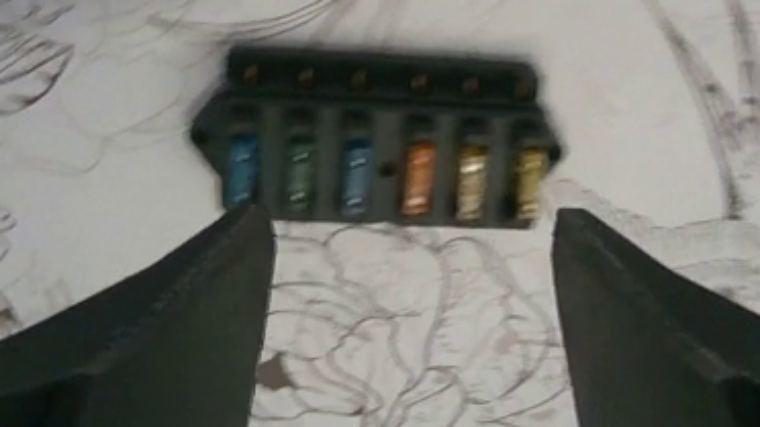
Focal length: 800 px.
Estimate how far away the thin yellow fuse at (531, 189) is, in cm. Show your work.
True span ≈ 2.0 cm
Edges: (531, 148), (531, 219)
Apparent span = 219 - 148 = 71 px
Distance = focal length · true span / apparent span = 800 · 2.0 / 71 = 22.5 cm
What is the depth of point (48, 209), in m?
0.246
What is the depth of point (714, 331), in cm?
8.6
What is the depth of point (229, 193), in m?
0.214
